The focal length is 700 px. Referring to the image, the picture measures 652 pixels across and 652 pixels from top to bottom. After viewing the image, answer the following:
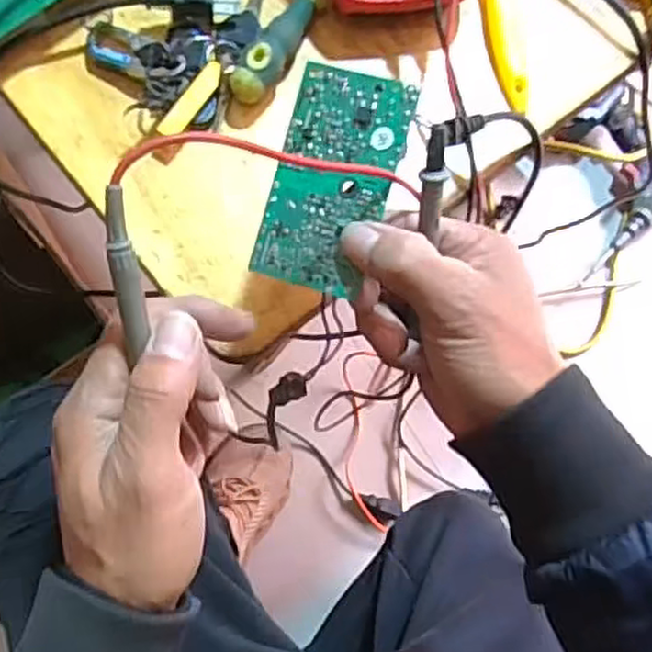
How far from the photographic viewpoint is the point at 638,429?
2070mm

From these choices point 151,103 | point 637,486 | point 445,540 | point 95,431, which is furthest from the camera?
point 445,540

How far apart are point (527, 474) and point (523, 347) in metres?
0.06

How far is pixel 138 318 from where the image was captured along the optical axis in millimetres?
266

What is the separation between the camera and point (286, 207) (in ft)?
1.11

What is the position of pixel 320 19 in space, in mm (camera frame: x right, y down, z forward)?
(-4, -180, 445)

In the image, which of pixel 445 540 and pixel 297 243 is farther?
pixel 445 540

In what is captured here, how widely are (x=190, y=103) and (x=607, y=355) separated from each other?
1935 millimetres

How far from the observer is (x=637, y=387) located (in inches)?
84.12

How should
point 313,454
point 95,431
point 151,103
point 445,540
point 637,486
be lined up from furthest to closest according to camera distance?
point 313,454 > point 445,540 > point 151,103 > point 637,486 > point 95,431

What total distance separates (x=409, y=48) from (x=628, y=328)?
6.053 ft

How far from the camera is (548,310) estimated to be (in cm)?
100.6

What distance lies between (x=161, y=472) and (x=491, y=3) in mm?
357

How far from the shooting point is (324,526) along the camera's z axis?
2.914 ft

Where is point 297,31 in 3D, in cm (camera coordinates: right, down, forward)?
(-1.8, -16.7, 43.0)

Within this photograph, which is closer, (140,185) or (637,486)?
(637,486)

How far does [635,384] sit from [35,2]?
206.7cm

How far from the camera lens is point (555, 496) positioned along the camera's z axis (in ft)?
1.01

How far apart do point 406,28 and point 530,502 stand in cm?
29.2

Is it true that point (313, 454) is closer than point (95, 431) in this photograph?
No

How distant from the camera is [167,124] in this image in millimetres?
411

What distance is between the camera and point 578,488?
0.31 meters

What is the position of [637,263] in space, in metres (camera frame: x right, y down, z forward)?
(0.873, -0.158, 2.039)
